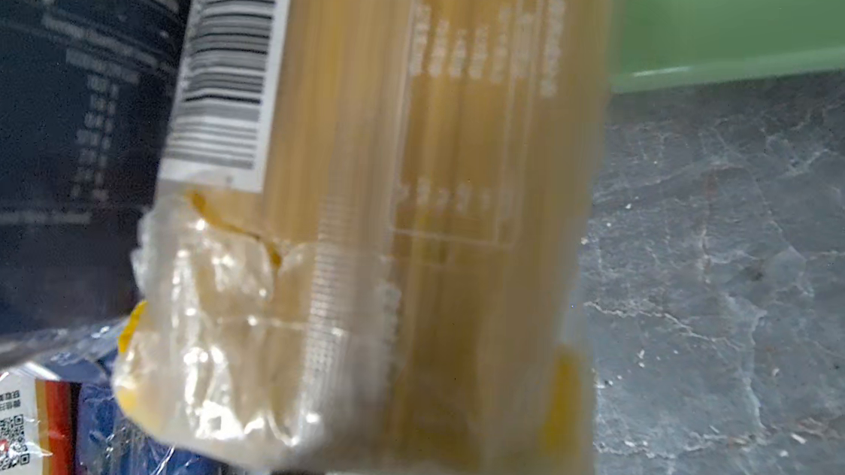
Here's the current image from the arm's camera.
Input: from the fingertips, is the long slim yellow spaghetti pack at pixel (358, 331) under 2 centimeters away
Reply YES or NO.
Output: NO
